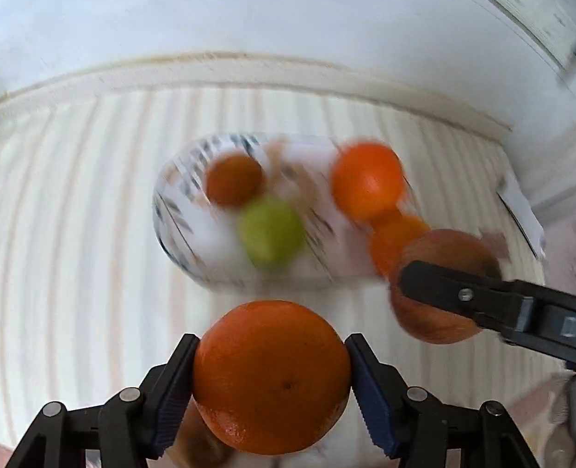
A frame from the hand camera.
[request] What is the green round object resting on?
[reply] The green round object is on a plate.
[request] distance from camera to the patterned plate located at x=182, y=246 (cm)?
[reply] About 24.7 cm.
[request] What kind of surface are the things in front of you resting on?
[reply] A table with a striped covering
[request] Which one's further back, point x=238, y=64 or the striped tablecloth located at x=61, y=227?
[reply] Point x=238, y=64.
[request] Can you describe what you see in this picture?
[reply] A black gripper holds a round orange-brown object above a striped table, with more round, fruit-like objects around a patterned plate and another black gripper reaching in from the right.
